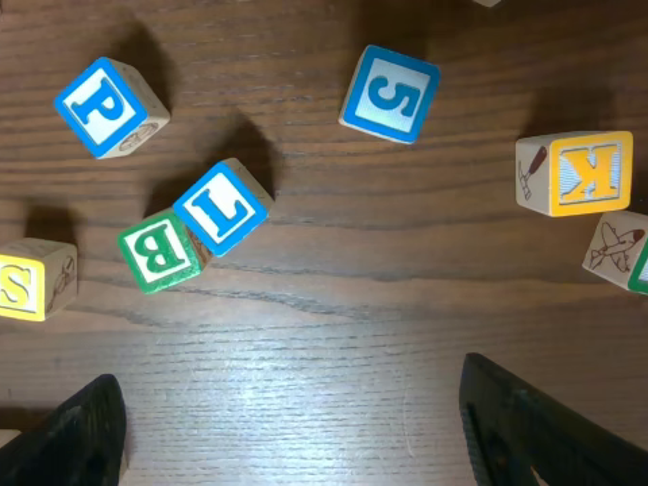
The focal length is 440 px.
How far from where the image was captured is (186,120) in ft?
0.651

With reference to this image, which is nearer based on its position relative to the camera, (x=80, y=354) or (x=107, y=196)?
(x=107, y=196)

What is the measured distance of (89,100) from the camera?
166 mm

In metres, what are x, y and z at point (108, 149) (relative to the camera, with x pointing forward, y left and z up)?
(0.171, 0.089, 0.039)

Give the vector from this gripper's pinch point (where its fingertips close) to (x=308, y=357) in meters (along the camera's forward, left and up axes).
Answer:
(0.135, -0.002, -0.025)

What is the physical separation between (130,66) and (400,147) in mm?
127

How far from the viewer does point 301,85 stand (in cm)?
19.6

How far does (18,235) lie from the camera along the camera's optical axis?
20.9 cm

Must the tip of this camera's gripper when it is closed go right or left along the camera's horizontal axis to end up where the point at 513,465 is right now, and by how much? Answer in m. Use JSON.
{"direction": "right", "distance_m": 0.044}

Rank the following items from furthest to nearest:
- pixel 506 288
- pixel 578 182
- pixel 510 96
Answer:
pixel 506 288
pixel 510 96
pixel 578 182

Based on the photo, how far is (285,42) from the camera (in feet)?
0.629

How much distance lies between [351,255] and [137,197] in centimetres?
10.9

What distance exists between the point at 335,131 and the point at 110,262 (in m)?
0.130

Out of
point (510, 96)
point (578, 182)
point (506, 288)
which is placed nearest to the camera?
point (578, 182)

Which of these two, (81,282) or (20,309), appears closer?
(20,309)

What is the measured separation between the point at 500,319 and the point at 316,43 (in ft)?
0.518

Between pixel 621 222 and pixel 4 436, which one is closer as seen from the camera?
pixel 621 222

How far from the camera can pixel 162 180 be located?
205 millimetres

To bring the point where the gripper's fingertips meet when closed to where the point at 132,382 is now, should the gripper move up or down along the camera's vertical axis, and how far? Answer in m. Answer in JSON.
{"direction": "down", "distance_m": 0.043}

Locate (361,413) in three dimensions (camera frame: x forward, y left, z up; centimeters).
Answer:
(23.8, -1.9, -9.1)

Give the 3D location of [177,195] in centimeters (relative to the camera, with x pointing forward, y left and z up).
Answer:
(20.7, 7.1, 2.3)

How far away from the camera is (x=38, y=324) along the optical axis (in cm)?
22.1

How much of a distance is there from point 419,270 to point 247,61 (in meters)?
0.127

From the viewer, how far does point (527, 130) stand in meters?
0.204

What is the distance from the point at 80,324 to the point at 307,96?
16.7 cm

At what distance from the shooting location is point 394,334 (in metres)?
0.227

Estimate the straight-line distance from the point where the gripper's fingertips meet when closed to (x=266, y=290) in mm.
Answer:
127
